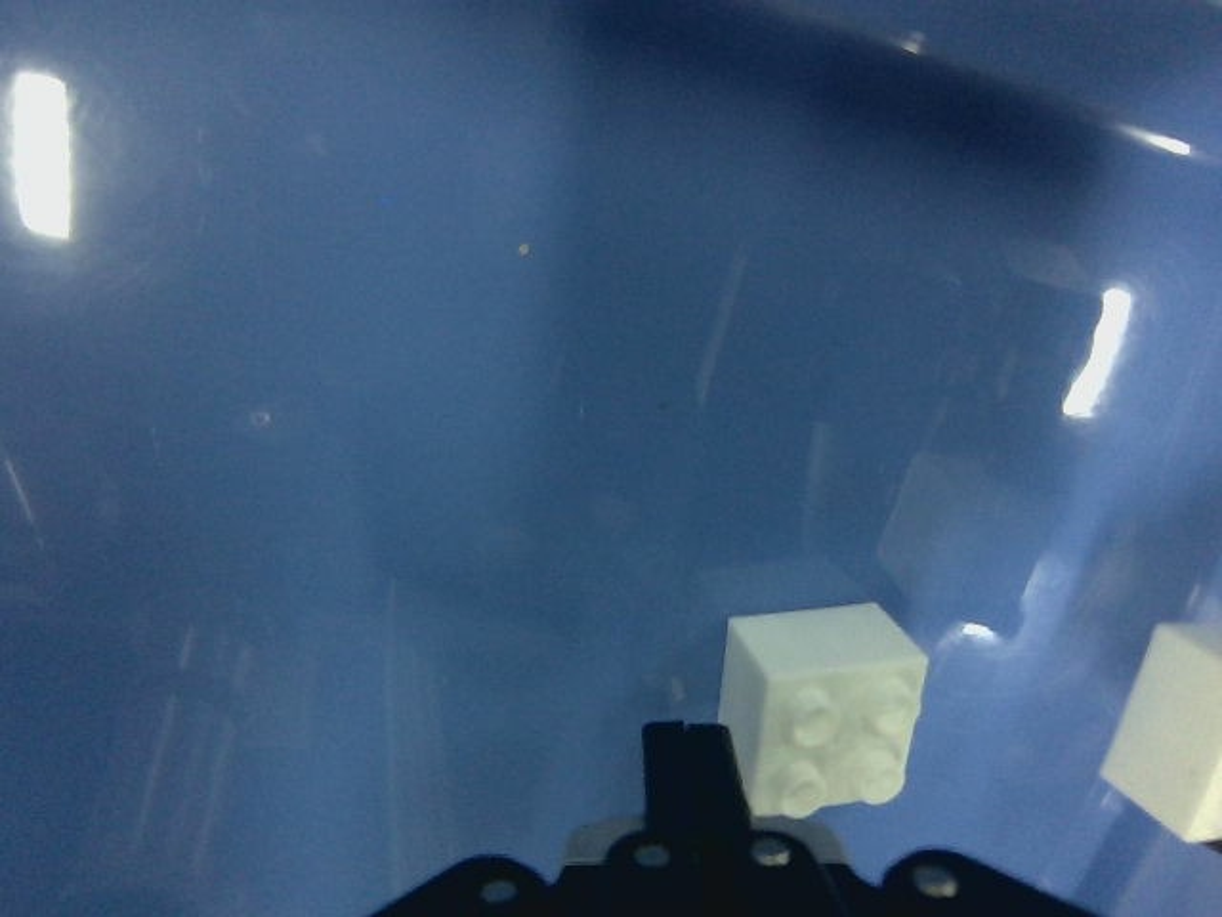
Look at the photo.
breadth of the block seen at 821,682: 4cm
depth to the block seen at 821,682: 16cm
